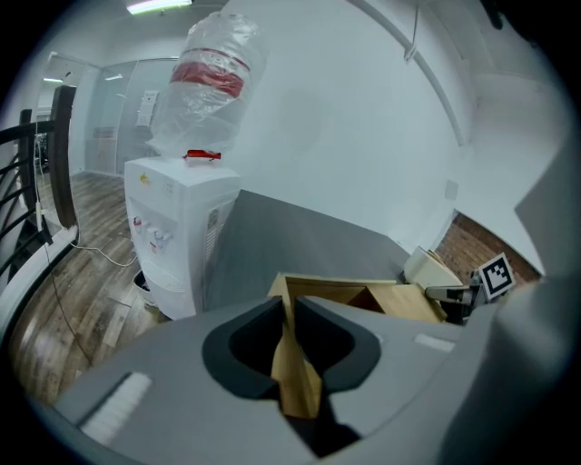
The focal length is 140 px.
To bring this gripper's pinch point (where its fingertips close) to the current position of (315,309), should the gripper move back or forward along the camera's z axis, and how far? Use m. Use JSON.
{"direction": "back", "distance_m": 0.029}

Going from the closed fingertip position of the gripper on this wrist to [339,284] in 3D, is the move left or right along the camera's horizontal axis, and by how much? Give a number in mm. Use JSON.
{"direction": "right", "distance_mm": 53}

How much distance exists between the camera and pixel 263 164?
0.540 metres

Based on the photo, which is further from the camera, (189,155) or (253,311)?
(189,155)

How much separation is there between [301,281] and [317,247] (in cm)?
25.5

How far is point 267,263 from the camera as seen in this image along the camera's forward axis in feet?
0.840

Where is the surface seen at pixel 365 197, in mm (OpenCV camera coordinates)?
(455, -199, 728)

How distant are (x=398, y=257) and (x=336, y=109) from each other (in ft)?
2.488

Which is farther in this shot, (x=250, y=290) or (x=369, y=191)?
(x=369, y=191)

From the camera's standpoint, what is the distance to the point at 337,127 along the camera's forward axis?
1.658 ft

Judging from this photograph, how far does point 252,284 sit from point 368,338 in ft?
0.600

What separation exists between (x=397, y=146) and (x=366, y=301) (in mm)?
895

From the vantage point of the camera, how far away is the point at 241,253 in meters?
0.252

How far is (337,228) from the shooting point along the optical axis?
59.9cm

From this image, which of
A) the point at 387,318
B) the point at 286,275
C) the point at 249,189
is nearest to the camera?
the point at 387,318

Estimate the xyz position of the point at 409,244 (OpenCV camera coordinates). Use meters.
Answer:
(1.175, 0.127, 1.062)

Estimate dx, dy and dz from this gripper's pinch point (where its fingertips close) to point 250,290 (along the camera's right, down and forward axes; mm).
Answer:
(-63, 34, 82)

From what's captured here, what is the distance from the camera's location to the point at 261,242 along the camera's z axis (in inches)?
12.09

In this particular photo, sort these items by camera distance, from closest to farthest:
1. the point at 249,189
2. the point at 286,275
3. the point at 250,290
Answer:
1. the point at 286,275
2. the point at 250,290
3. the point at 249,189

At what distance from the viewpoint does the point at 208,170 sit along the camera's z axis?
33.1 centimetres

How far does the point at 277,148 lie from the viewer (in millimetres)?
514

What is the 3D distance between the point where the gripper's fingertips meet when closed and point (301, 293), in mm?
36

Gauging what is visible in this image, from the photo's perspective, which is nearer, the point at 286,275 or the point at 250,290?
the point at 286,275

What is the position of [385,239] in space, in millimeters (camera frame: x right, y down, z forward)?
(653, 52, 804)

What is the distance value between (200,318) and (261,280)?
6.28 inches

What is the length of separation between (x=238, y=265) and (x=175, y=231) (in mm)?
194

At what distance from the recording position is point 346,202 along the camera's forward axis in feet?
2.373
